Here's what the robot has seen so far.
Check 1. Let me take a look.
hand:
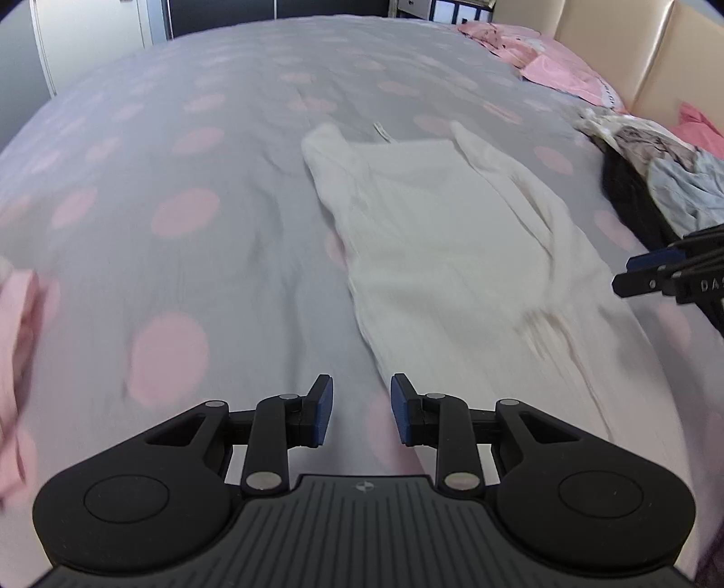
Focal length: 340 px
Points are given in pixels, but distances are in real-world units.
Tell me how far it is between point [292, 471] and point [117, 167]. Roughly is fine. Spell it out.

forty-three centimetres

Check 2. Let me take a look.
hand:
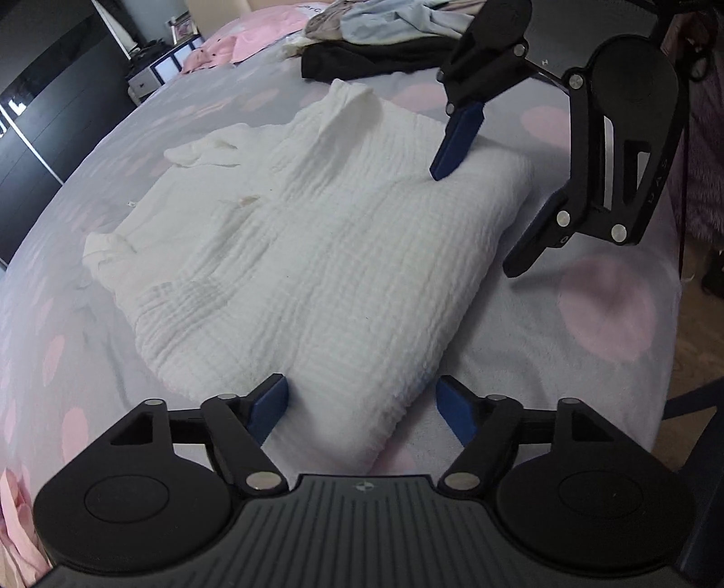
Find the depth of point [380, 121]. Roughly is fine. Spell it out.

twenty-three centimetres

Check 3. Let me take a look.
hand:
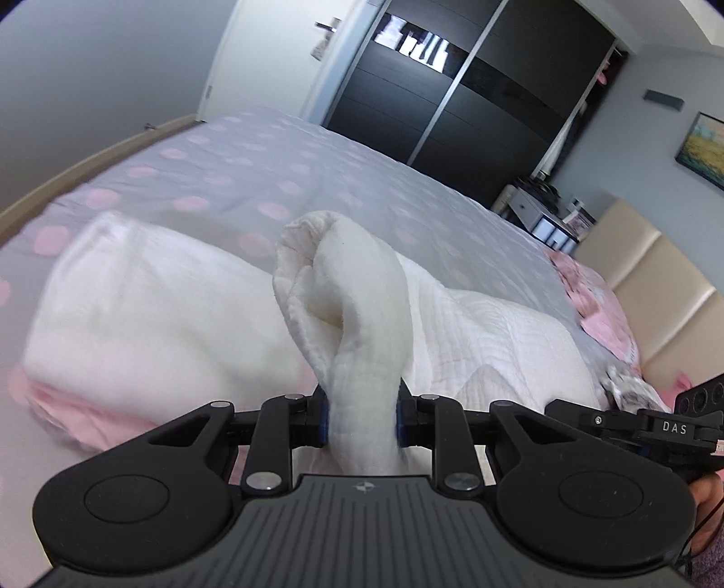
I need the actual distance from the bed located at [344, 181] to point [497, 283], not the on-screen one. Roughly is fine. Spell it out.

fifty-six centimetres

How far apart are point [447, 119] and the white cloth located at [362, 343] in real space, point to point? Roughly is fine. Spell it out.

two hundred forty-six centimetres

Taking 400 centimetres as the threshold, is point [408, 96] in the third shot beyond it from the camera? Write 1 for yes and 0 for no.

0

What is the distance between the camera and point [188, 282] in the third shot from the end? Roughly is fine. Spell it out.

twenty-four centimetres

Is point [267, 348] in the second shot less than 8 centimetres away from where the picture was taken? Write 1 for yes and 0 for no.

0

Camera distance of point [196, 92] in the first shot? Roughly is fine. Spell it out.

forty-seven centimetres

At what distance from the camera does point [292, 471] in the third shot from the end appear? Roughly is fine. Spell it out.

eighteen centimetres

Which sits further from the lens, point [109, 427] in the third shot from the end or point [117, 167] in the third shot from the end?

point [117, 167] in the third shot from the end

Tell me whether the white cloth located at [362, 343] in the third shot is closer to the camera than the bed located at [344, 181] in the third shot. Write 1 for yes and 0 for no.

1

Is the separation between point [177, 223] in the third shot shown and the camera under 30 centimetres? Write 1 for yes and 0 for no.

0

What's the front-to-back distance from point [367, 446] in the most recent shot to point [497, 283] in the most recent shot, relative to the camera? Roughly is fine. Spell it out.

eighty-six centimetres

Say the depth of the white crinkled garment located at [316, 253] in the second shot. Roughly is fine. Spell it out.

eighteen centimetres

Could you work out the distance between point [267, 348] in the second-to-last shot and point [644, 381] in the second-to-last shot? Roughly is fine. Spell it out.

twenty centimetres

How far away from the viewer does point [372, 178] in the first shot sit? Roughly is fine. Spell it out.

thirty-three centimetres

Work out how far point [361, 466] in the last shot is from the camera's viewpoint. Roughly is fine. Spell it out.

ten centimetres

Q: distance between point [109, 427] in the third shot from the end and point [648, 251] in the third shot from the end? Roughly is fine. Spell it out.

sixty centimetres

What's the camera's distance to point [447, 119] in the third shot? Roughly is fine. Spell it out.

two hundred eleven centimetres

